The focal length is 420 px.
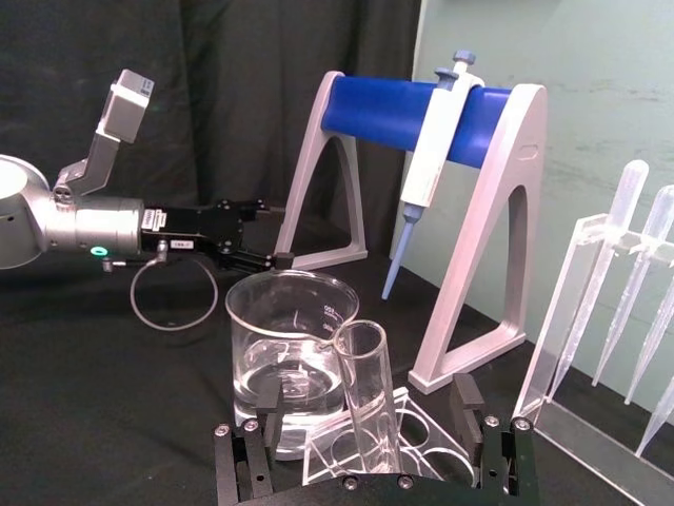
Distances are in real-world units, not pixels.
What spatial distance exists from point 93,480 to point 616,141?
772 mm

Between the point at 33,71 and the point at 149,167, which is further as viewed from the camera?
the point at 149,167

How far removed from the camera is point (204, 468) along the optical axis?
0.301 m

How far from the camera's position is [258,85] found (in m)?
0.818

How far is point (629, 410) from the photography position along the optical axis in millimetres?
389

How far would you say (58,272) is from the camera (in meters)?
0.541

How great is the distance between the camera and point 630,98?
611 mm

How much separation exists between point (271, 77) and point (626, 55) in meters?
0.599

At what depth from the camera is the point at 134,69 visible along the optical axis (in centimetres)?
70.4

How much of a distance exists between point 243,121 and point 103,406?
629 millimetres

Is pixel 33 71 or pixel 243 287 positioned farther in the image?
pixel 33 71

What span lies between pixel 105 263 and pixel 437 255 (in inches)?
28.70

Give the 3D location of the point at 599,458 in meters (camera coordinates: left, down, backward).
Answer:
(-0.212, 0.164, -0.330)

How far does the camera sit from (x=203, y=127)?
80.6 centimetres

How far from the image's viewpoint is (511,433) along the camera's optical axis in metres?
0.135

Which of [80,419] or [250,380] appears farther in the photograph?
[80,419]

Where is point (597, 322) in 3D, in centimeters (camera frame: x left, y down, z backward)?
(-44.7, 11.6, -70.2)
